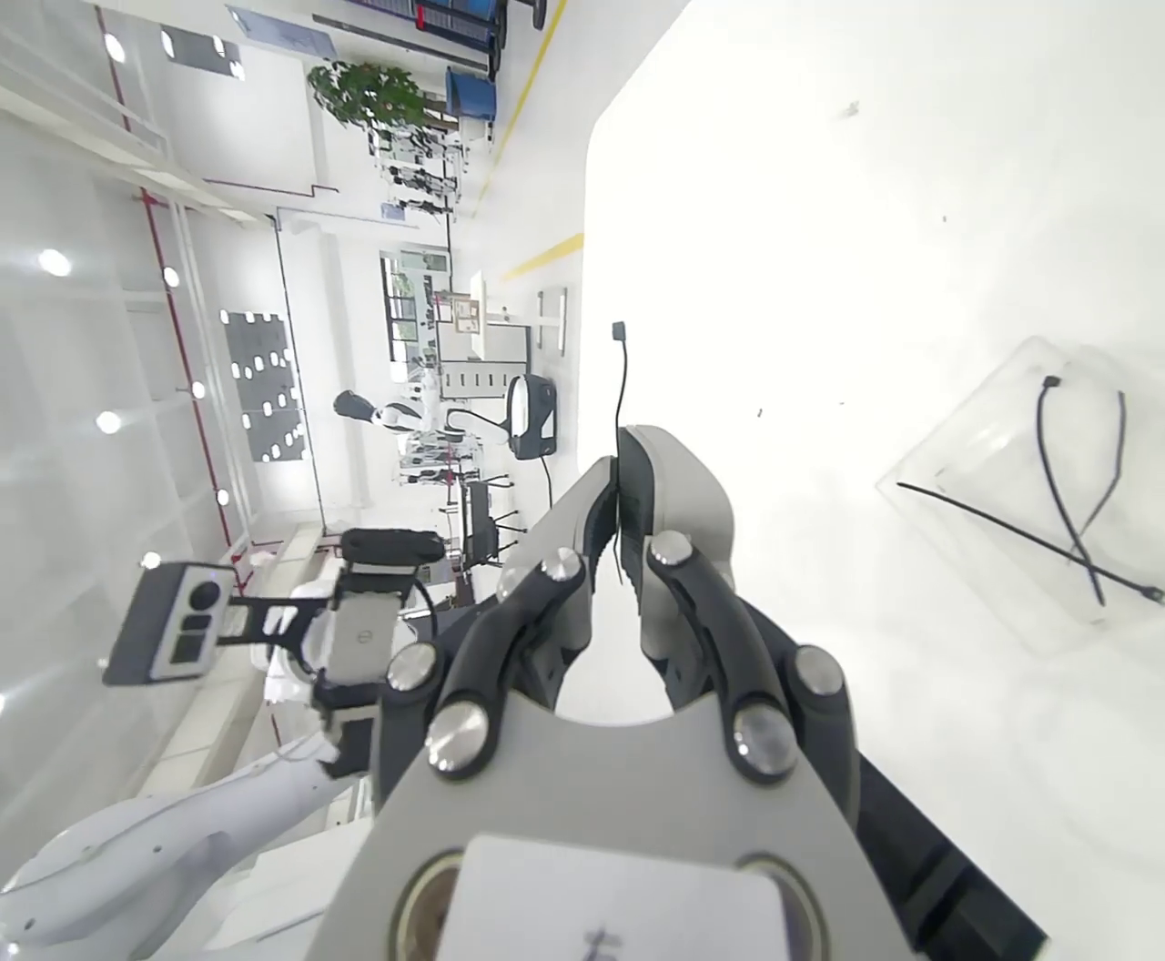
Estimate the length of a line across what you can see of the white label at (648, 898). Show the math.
Physical size ~ 3.5 cm
Endpoints: (453, 898), (779, 898)
Size in pixels = 779 - 453 = 326 px
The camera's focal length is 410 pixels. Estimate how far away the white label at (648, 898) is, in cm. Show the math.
Distance = focal length * physical size / size in pixels = 410 * 3.5 / 326 = 4.4 cm
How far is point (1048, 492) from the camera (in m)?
0.184
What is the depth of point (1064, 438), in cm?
17.8
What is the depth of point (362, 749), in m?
0.267
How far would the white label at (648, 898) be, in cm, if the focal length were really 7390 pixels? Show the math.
Distance = focal length * physical size / size in pixels = 7390 * 3.5 / 326 = 79.3 cm
